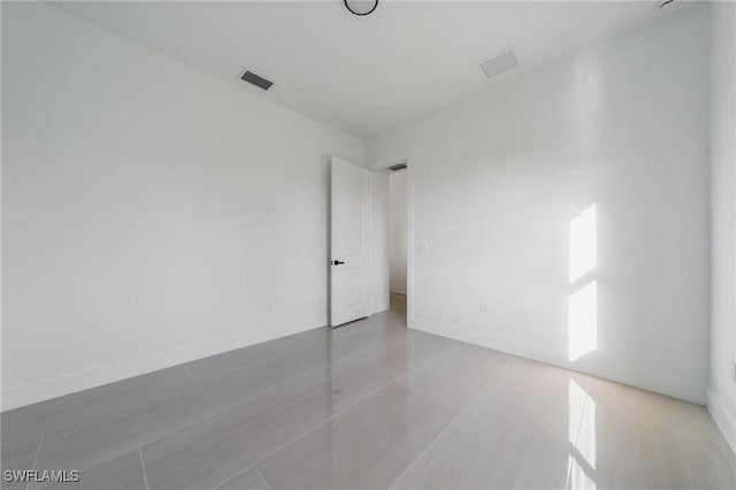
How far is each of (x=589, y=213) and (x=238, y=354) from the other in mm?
3718

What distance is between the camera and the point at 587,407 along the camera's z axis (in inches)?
70.1

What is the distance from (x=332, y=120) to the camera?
11.8 ft

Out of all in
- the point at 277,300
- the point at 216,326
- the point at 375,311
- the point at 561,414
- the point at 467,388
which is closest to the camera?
the point at 561,414

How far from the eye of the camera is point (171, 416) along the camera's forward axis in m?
1.68

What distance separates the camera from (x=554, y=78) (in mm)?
2439

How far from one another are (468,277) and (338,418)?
2130 millimetres

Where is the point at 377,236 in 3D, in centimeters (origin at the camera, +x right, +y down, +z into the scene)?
(17, -15, 430)

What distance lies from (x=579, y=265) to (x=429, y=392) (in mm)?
1794

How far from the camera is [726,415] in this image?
1511 mm

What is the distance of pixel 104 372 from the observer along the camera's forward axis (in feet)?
6.79

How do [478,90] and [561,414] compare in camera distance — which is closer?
[561,414]

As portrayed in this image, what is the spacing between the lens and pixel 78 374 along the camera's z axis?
6.48 ft

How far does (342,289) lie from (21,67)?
3428mm

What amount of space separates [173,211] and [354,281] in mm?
2386

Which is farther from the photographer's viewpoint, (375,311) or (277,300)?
(375,311)

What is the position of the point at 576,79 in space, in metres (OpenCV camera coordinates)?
(1.95, -1.54, 2.33)

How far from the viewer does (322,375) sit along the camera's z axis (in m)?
2.22

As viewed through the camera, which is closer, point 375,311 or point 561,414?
point 561,414

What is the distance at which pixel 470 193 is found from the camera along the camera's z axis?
301cm

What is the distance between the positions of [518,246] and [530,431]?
1.72 m

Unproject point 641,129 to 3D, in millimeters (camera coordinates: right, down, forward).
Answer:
(2232, -944, 2033)

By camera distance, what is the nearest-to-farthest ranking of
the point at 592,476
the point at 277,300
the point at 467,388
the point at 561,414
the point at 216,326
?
the point at 592,476 < the point at 561,414 < the point at 467,388 < the point at 216,326 < the point at 277,300
